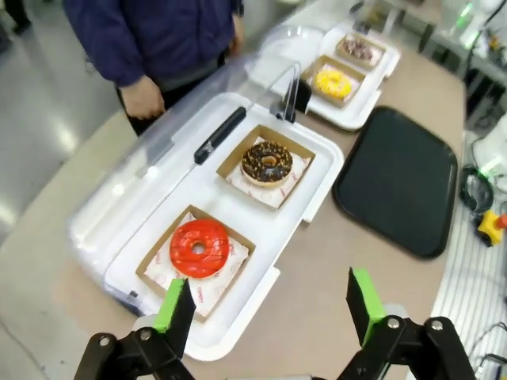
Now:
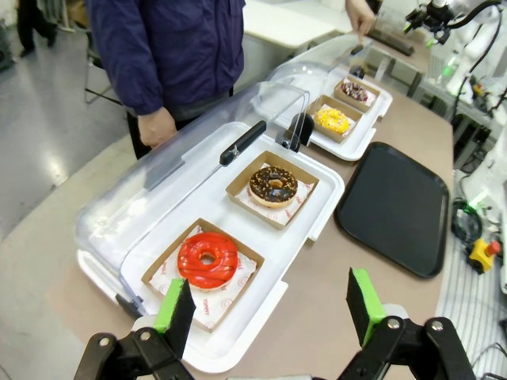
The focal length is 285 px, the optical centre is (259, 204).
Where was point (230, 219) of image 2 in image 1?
[222, 203]
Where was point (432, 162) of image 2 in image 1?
[442, 127]
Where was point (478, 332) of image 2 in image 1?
[483, 310]
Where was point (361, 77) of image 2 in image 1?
[366, 32]
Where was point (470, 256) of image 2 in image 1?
[479, 228]
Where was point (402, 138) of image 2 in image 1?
[409, 100]
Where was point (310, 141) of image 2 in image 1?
[308, 108]
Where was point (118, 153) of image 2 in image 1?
[123, 120]
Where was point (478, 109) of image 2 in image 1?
[493, 64]
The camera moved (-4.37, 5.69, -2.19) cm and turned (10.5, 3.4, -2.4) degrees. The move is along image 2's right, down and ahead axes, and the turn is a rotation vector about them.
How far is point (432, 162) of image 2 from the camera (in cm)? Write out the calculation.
Match in image 1: (442, 127)
Lens distortion: too large to triangulate
Estimated depth ~ 71.2 cm
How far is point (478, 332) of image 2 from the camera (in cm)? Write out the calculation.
Match in image 1: (483, 310)
Lens distortion: too large to triangulate
Estimated depth ~ 53.2 cm
